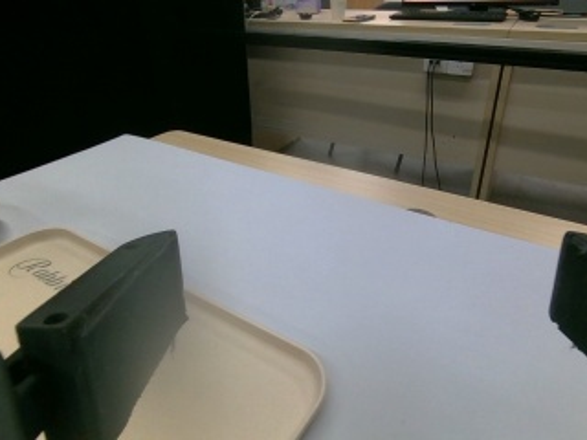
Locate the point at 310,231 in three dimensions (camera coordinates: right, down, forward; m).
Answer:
(0.020, 0.013, 0.437)

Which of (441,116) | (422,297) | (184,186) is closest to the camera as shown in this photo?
(422,297)

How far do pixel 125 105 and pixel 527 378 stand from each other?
1166mm

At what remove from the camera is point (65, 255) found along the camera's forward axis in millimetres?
426

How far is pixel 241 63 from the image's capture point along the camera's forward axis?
1473 millimetres

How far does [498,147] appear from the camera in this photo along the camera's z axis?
1433 mm

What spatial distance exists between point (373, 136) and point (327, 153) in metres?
0.375

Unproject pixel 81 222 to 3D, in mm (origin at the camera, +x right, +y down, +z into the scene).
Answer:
(-246, 3, 489)

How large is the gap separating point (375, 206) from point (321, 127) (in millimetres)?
1387

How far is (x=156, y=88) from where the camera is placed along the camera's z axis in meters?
1.213

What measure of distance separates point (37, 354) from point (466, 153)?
1632mm

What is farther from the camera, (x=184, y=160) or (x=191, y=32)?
(x=191, y=32)

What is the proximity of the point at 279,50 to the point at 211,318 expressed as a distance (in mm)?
1601

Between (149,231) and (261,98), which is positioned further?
(261,98)

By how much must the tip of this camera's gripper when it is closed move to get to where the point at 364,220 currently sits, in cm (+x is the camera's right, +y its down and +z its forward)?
(6.2, -0.5, 33.8)

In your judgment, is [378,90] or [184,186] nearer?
[184,186]

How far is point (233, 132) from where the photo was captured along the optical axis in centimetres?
152.9

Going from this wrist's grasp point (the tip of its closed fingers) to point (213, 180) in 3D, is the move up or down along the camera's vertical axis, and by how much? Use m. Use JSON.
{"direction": "up", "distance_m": 0.061}

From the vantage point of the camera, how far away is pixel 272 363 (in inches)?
11.46

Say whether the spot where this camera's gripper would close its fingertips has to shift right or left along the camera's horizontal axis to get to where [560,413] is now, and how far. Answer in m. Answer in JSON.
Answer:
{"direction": "right", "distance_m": 0.152}

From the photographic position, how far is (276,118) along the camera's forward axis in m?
1.919

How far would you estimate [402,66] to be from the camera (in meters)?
1.463

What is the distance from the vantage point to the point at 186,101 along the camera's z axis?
4.297 feet

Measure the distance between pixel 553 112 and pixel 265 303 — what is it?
136.5 cm

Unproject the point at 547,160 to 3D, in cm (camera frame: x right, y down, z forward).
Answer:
(91.9, -21.6, 135.8)

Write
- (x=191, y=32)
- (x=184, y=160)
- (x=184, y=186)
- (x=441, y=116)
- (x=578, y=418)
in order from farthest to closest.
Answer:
(x=441, y=116) > (x=191, y=32) > (x=184, y=160) > (x=184, y=186) > (x=578, y=418)

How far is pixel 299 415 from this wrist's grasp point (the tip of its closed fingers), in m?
0.187
